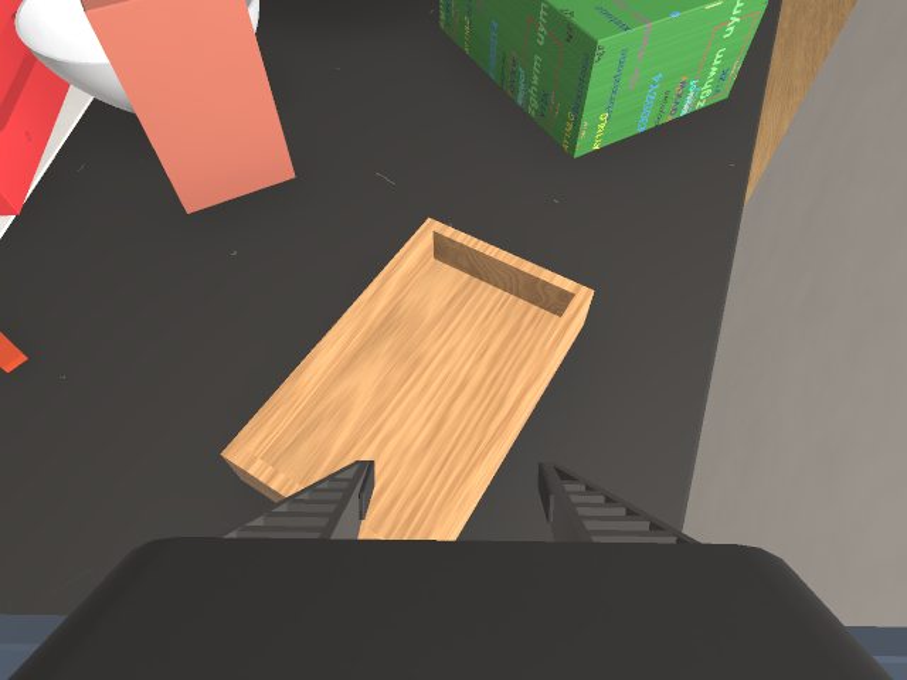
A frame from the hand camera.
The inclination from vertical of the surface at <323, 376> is 0°.
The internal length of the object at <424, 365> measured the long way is 133 mm.
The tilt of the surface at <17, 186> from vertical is 0°.
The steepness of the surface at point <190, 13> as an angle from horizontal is 90°.
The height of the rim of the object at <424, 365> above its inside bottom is 20 mm.
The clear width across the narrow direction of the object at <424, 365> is 76 mm.
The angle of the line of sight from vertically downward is 34°.
